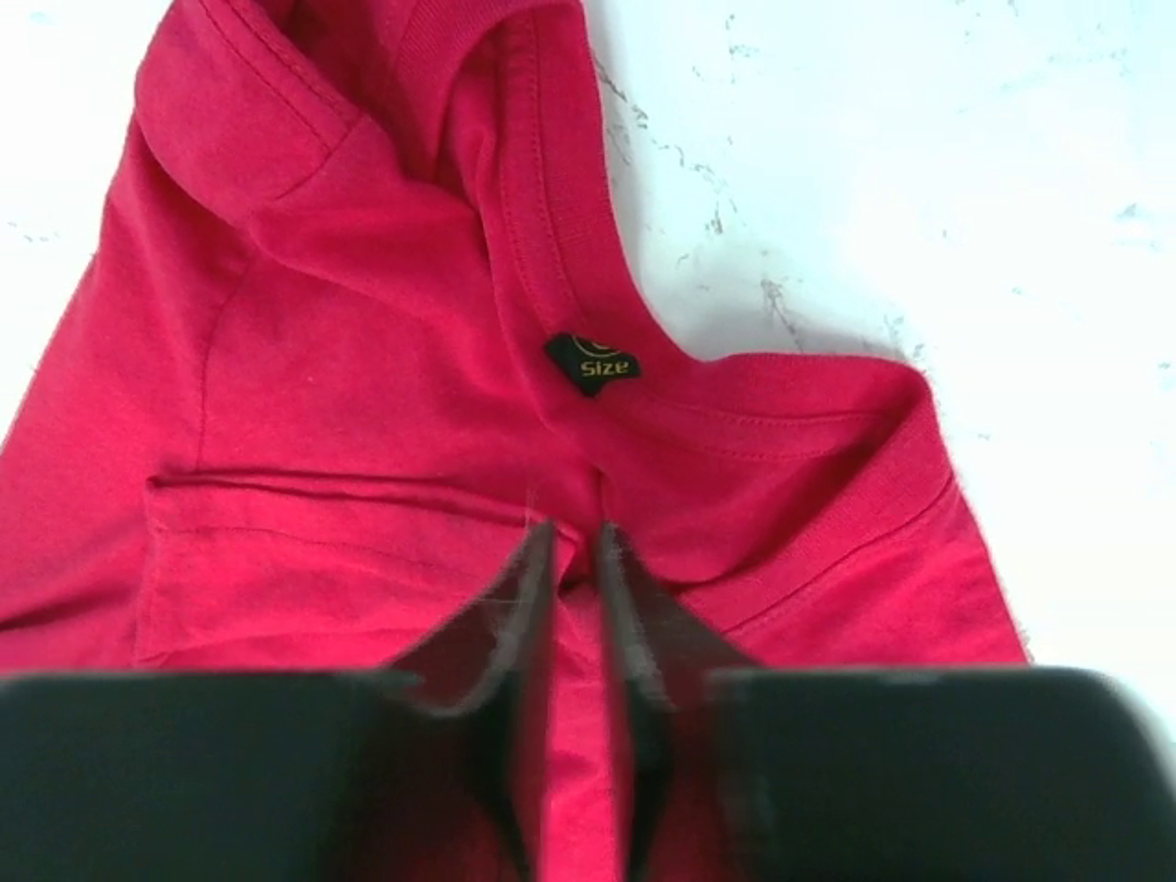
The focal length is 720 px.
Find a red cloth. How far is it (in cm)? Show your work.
Position in the image: (300, 421)
Opposite edges: (95, 259), (1005, 611)
Size in pixels = √((1005 - 95)² + (611 - 259)²) = 976 px
Actual size ≈ 24.9 cm
Depth = focal length × actual size / size in pixels = 720 × 24.9 / 976 = 18.4 cm
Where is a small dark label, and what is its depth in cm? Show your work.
Position in the image: (590, 362)
Opposite edges: (581, 392), (597, 345)
Size in pixels = √((597 - 581)² + (392 - 345)²) = 50 px
Actual size ≈ 1.2 cm
Depth = focal length × actual size / size in pixels = 720 × 1.2 / 50 = 17.3 cm
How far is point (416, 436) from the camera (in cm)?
19.2
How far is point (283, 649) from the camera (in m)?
0.239
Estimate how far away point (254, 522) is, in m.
0.216
